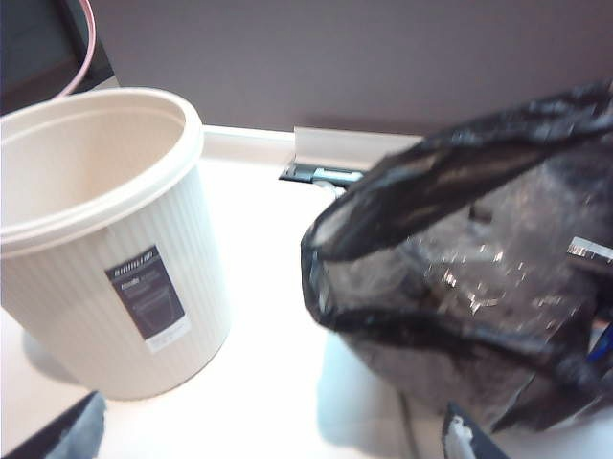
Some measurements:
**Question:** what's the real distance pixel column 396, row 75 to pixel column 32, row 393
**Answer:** 66.2 centimeters.

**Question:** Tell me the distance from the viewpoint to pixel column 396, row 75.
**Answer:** 71.0 centimeters.

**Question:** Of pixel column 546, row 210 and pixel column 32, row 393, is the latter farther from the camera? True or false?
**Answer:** True.

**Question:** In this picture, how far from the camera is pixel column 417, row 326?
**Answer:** 21.5 centimeters.

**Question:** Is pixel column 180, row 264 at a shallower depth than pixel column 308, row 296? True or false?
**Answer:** False.

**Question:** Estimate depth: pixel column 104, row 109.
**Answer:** 47.0 centimeters.

